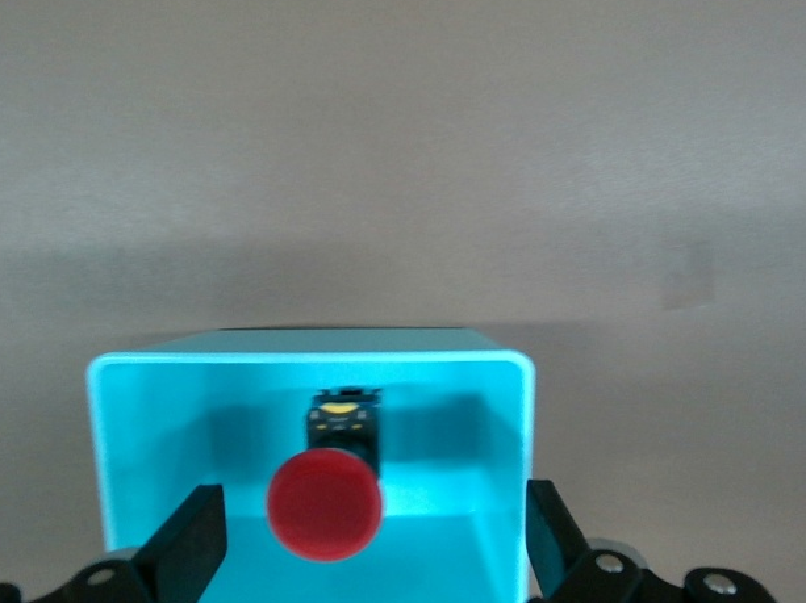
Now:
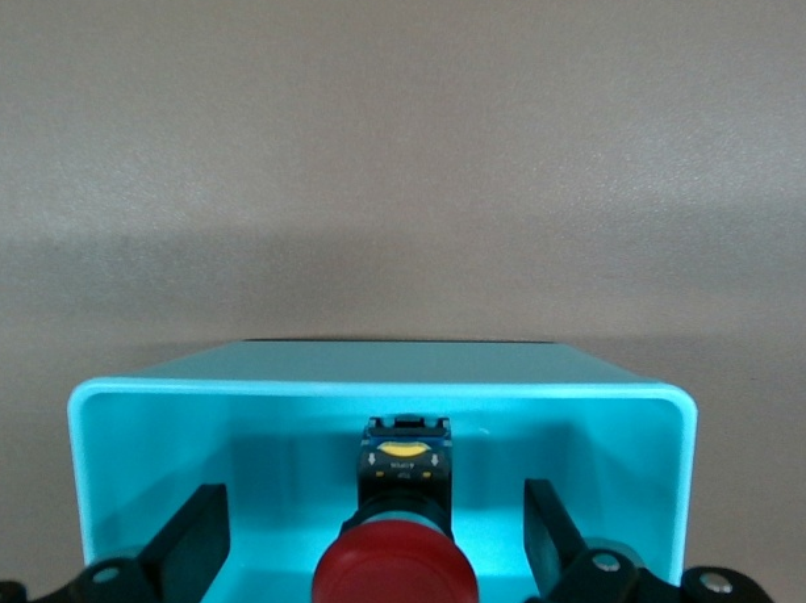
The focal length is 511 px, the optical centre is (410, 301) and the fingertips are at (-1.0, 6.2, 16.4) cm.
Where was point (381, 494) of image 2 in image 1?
[320, 440]
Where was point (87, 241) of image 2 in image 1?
[89, 251]
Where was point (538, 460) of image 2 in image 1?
[451, 423]
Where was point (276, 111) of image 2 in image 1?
[240, 147]
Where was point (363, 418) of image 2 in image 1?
[314, 390]
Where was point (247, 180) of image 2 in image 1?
[219, 202]
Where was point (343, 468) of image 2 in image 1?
[298, 430]
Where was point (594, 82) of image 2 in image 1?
[489, 125]
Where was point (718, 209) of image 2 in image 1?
[587, 222]
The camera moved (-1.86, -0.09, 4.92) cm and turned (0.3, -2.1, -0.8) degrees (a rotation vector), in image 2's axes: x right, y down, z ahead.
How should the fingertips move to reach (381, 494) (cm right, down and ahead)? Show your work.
Match in image 1: (320, 440)
Lens distortion: small
Corrected for the turn = (320, 440) rotated by (-0.3, 2.1, 0.8) degrees = (337, 441)
Parallax in y = 441 - 494 = -53 px
Pixels from centre = 441 - 301 = 140 px
Depth = (focal length · move down - pixels from centre · move ahead) / parallax = (511 · (-0.09) - 140 · 4.92) / (-53) = (-45.99 - 688.8) / (-53) = -734.79 / (-53) = 13.9 cm
Right of the camera = (x - centre x) · depth / focal length = (381 - 410) · 13.9 / 511 = -0.8 cm
Down from the camera = (y - centre y) · depth / focal length = (494 - 301) · 13.9 / 511 = 5.2 cm
Offset = (right, down, depth) - fingertips = (-0.8, 5.2, 13.9) - (-1.0, 6.2, 16.4) = (0.2, -1.0, -2.5) cm
Between the fingers? maybe
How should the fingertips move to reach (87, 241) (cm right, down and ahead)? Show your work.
Match in image 1: (89, 251)
Lens distortion: small
Corrected for the turn = (89, 251) rotated by (-0.3, 2.1, 0.8) degrees = (115, 251)
Parallax in x = 115 - 87 = 28 px
Pixels from centre = 115 - 410 = -295 px
Depth = (focal length · move right - pixels from centre · move ahead) / parallax = (511 · (-1.86) - (-295) · 4.92) / 28 = (-950.46 - (-1451.4)) / 28 = 500.94 / 28 = 17.9 cm
Right of the camera = (x - centre x) · depth / focal length = (87 - 410) · 17.9 / 511 = -11.3 cm
Down from the camera = (y - centre y) · depth / focal length = (241 - 301) · 17.9 / 511 = -2.1 cm
Offset = (right, down, depth) - fingertips = (-11.3, -2.1, 17.9) - (-1.0, 6.2, 16.4) = (-10.3, -8.3, 1.5) cm
Between the fingers? no
